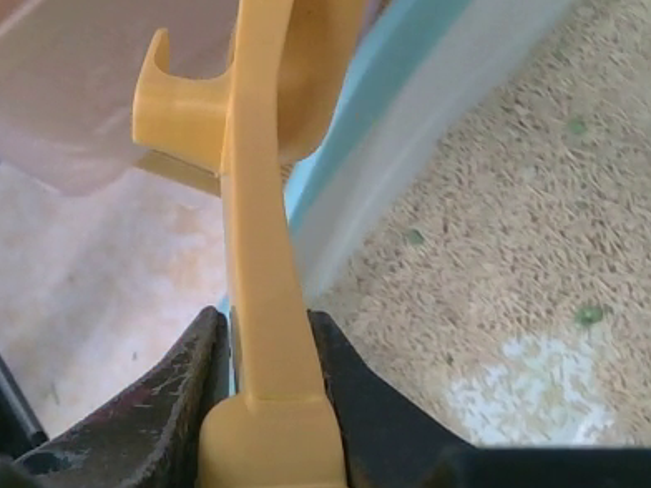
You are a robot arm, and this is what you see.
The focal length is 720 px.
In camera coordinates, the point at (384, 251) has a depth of 493 mm.
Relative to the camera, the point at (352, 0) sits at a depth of 160 mm.
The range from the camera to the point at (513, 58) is 475 mm.
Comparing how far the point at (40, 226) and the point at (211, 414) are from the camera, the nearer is the point at (211, 414).
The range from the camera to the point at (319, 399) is 93 mm.
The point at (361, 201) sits 481 mm from the camera.
